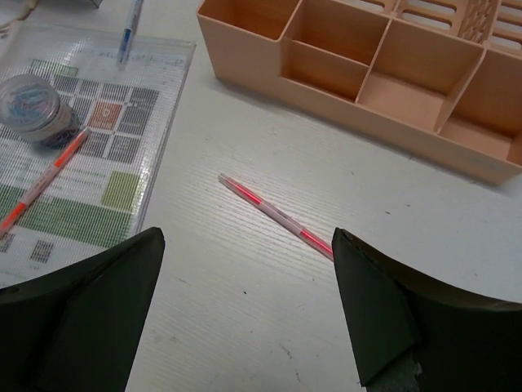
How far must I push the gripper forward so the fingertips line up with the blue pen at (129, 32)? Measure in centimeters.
Projected onto the approach axis, the distance from the fingertips to the blue pen at (129, 32) comes to 32 centimeters.

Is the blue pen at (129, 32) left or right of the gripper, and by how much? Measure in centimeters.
The sideways correction needed to align the end effector with the blue pen at (129, 32) is 16 centimeters left.

